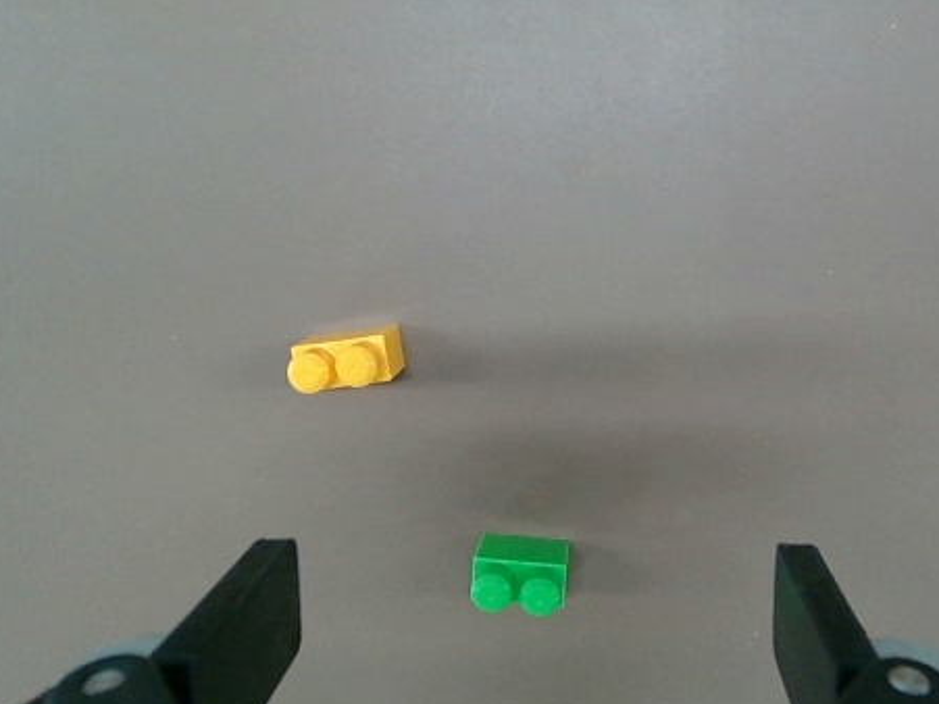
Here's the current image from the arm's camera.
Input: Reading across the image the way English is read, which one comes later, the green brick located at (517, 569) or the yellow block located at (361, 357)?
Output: The green brick
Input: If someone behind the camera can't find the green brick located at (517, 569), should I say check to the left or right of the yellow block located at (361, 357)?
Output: Right
